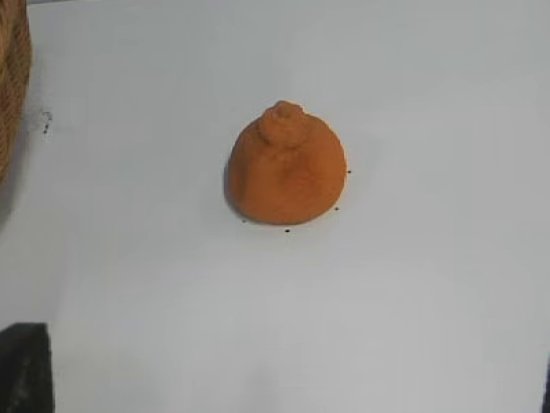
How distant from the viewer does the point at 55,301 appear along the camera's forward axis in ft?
1.505

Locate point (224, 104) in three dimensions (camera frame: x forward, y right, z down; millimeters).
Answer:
(577, -41, -83)

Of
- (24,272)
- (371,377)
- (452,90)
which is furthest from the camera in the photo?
(452,90)

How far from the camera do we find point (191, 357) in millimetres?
417

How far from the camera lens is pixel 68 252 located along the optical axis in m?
0.486

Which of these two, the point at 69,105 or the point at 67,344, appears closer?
the point at 67,344

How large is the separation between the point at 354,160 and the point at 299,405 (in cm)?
19.4

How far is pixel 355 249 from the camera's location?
17.93 inches

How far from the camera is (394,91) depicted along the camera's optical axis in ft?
1.842

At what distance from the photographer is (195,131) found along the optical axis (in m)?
0.558

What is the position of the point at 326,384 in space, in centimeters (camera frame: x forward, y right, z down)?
(39.2, 2.9, 9.8)

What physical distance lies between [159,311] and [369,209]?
0.153 meters

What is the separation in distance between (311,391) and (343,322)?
0.155 feet

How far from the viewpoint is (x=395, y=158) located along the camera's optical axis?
1.671 ft

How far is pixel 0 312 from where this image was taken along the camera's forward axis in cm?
45.8

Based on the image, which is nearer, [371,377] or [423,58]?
[371,377]

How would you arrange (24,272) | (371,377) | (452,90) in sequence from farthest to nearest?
(452,90) → (24,272) → (371,377)

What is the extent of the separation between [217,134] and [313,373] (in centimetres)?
22.4

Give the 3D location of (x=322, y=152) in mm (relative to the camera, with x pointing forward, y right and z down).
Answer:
(474, 32, -36)

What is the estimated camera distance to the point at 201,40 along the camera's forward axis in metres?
0.645

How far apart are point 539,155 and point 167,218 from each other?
0.263 metres

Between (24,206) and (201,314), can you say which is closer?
(201,314)

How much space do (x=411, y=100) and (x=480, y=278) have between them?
7.03 inches
